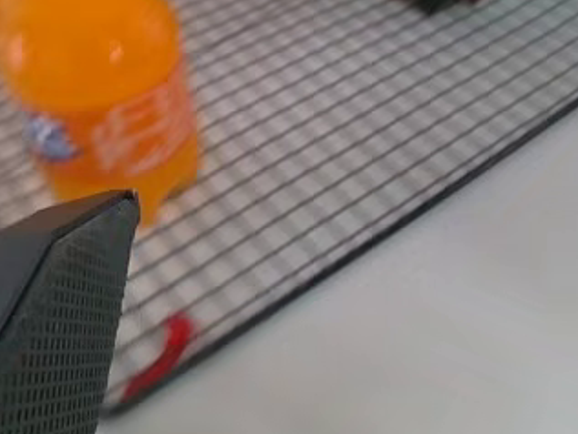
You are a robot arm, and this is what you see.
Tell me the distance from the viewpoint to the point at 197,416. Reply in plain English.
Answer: 8.9 inches.
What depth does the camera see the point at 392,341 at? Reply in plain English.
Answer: Roughly 9.3 inches from the viewpoint.
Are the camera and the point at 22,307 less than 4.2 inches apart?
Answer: Yes.
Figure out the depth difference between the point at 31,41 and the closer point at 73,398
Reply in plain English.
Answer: Estimated 5.0 inches.
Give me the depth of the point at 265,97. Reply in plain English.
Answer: It's roughly 12.5 inches from the lens.
